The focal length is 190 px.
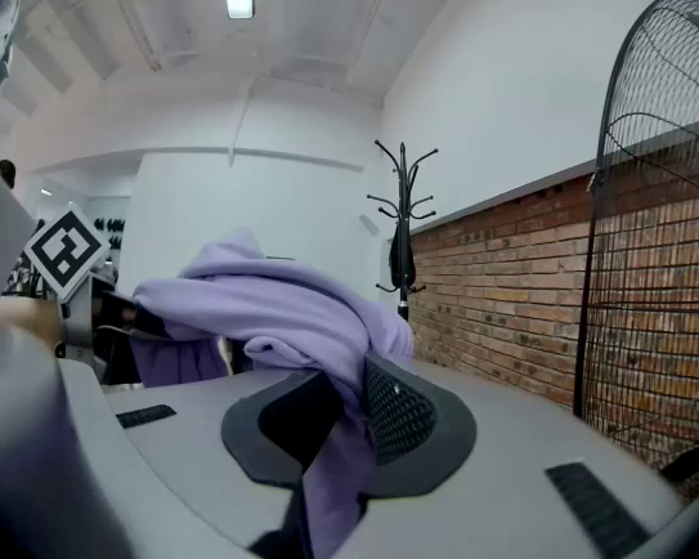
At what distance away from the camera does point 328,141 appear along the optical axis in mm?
1555

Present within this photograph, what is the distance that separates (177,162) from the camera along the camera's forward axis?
1.214 m

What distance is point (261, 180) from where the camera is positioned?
4.778ft

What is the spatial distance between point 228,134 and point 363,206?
4.690ft

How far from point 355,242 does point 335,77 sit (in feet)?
5.927

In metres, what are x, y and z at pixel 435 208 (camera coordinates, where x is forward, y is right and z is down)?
(0.986, 0.484, -0.391)

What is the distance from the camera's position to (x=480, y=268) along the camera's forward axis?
85.3 centimetres

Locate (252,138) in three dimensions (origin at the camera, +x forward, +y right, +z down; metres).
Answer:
(1.368, -0.876, -1.248)

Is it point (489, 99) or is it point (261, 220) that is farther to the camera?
point (261, 220)

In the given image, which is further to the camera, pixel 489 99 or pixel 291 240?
pixel 291 240

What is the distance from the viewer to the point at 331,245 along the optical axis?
5.380 feet

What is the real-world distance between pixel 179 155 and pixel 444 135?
2160mm

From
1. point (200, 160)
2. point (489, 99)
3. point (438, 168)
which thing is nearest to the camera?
point (489, 99)

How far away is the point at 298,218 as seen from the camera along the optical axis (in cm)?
155.7

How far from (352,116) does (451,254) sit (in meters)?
1.719

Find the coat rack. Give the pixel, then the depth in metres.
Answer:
(402, 220), 0.793 metres

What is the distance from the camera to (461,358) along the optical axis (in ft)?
3.074

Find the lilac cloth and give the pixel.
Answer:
[307, 316]

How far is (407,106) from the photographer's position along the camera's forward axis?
1.202m
